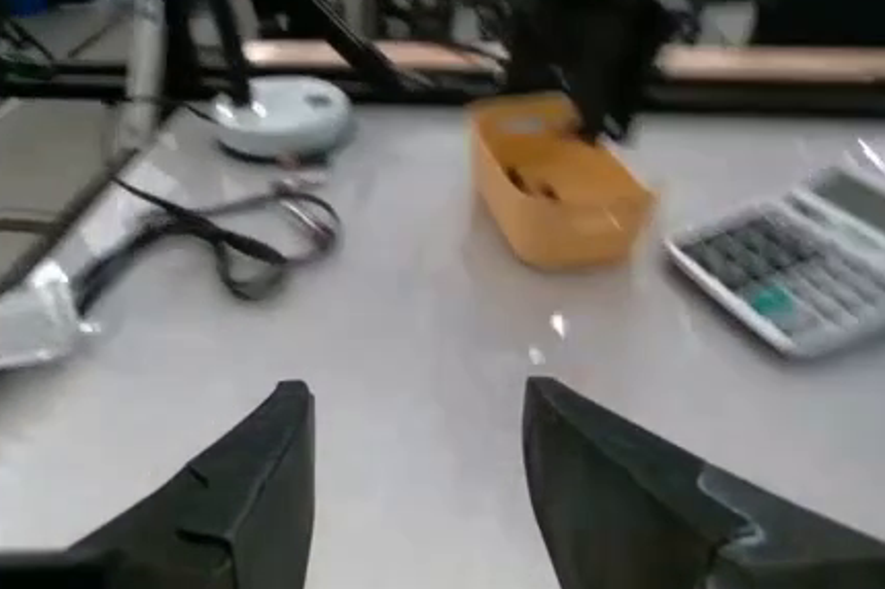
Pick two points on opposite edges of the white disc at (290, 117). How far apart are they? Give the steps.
Real size ≈ 12.0 cm
Edges: (215, 117), (348, 117)
Size in pixels = 348 − 215 = 133 px
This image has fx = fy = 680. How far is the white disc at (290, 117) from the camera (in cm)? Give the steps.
Depth = focal length × real size ÷ size in pixels = 680 × 12.0 ÷ 133 = 61.4 cm
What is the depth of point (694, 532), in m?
0.064
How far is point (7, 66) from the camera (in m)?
0.741
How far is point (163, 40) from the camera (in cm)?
65.2
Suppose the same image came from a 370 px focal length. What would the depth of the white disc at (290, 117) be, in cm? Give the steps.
Depth = focal length × real size ÷ size in pixels = 370 × 12.0 ÷ 133 = 33.4 cm
